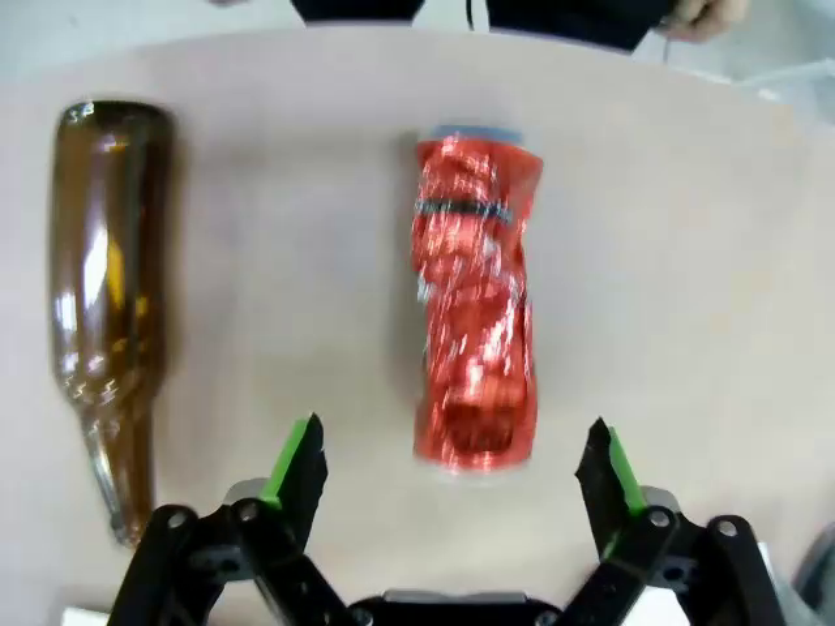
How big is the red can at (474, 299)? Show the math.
Real span ~ 12.2 cm
Edge pixels: (471, 470), (478, 138)
Apparent span = sqrt((478 - 471)**2 + (470 - 138)**2) = 332 px
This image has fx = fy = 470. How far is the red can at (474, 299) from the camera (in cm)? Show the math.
Distance from the camera = focal length * real span / apparent span = 470 * 12.2 / 332 = 17.3 cm
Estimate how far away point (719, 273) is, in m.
0.23
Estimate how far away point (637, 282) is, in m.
0.22
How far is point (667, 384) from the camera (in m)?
0.23
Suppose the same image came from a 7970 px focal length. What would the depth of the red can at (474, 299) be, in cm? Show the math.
Distance from the camera = focal length * real span / apparent span = 7970 * 12.2 / 332 = 292.9 cm
